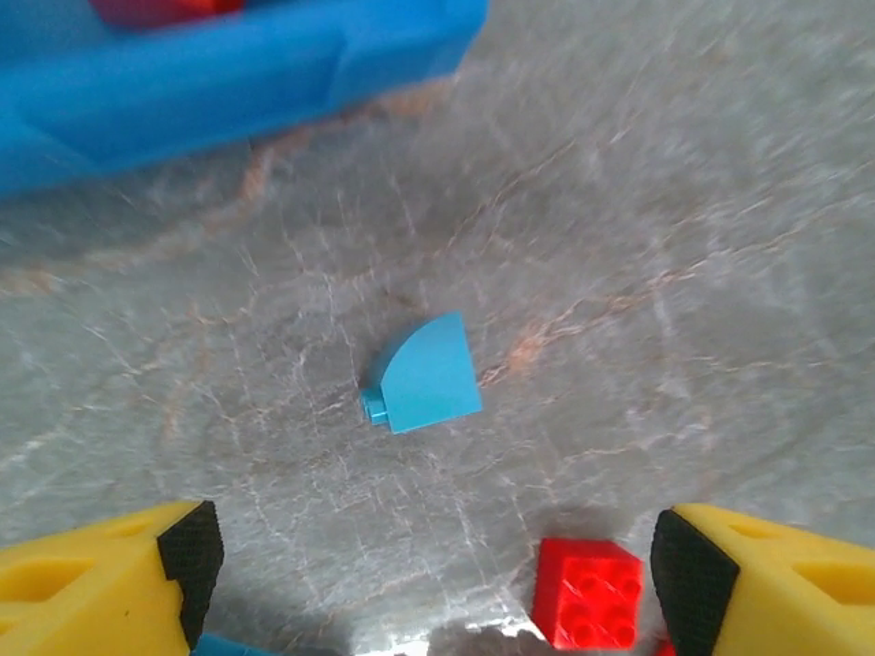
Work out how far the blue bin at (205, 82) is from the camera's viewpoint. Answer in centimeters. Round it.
13 cm
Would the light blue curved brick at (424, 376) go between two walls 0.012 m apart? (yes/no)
No
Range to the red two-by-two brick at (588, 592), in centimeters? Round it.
19 cm
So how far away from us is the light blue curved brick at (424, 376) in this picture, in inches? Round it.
6 in
